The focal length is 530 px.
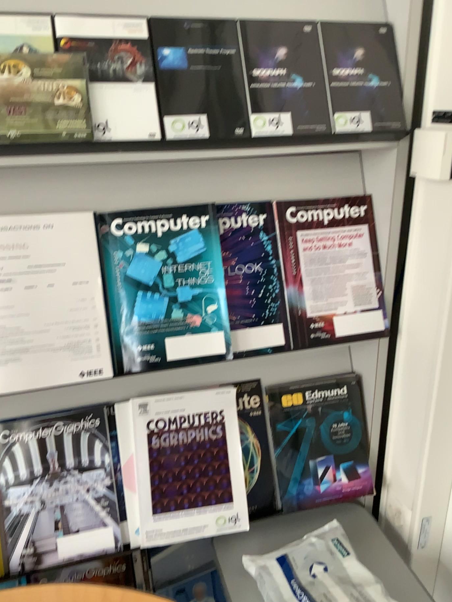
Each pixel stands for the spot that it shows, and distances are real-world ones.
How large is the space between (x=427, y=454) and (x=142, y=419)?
0.55 meters

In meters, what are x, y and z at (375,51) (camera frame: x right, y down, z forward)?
(0.25, -0.42, 0.88)

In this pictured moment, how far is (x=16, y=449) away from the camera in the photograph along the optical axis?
960mm

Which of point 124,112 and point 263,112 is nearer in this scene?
point 124,112

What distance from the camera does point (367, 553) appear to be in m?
1.04

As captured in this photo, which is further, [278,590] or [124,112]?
[278,590]

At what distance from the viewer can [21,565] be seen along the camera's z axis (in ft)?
3.13

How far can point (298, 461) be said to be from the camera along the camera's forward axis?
110 cm

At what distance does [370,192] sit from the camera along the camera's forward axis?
1011 mm

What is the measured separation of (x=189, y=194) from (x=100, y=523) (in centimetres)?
64

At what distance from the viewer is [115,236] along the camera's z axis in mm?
889

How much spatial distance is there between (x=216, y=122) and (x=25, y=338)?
0.45 m

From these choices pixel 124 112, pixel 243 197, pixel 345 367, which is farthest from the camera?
pixel 345 367

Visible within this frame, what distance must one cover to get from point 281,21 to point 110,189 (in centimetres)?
39

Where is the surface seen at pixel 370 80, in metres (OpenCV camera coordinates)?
(0.24, -0.37, 0.87)

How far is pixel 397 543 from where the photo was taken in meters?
1.11

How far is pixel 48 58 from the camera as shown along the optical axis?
734 millimetres

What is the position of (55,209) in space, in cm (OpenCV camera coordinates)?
(-28, -15, 87)

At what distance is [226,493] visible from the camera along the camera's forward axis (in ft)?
3.42

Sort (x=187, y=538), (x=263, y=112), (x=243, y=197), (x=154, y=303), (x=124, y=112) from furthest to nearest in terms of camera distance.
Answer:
(x=187, y=538) → (x=243, y=197) → (x=154, y=303) → (x=263, y=112) → (x=124, y=112)

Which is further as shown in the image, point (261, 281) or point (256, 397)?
point (256, 397)

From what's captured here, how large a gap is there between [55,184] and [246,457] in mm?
646

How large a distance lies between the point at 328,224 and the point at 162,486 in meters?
0.59
